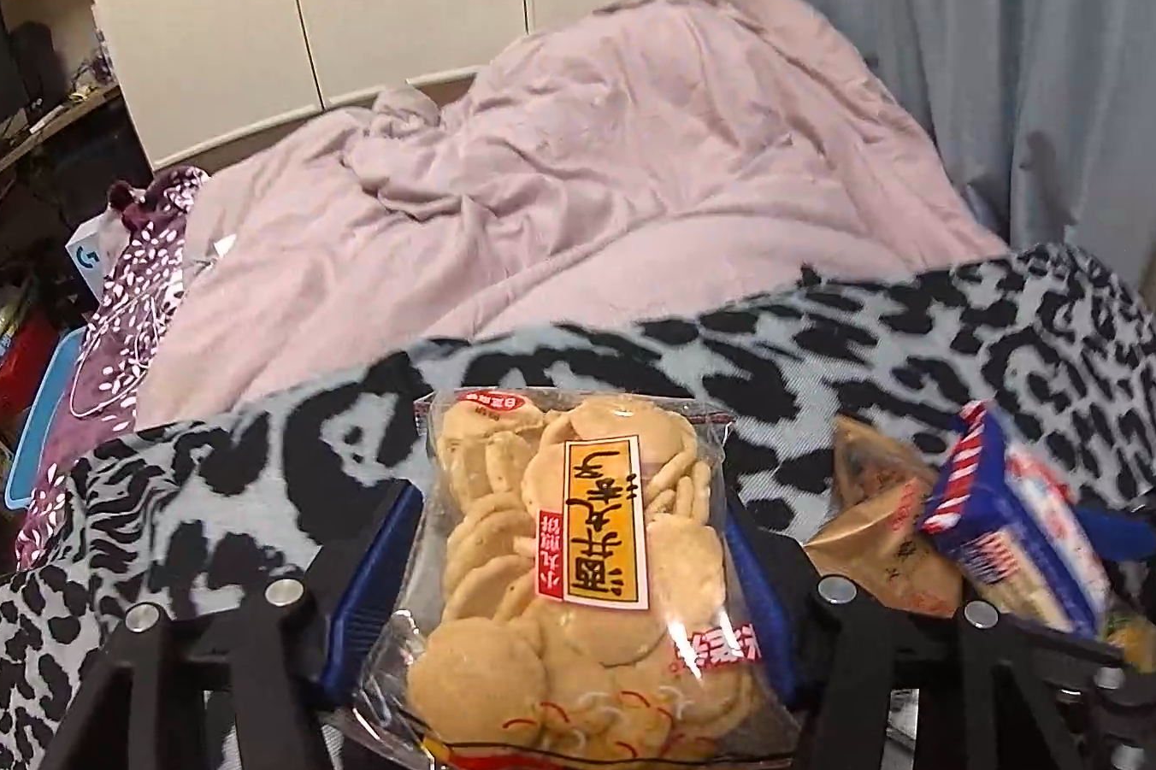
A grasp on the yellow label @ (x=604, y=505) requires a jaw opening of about 15 mm.
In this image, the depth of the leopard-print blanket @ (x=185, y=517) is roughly 158 mm.
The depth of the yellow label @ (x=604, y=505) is 96 mm.
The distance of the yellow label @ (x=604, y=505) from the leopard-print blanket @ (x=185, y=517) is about 170 mm.
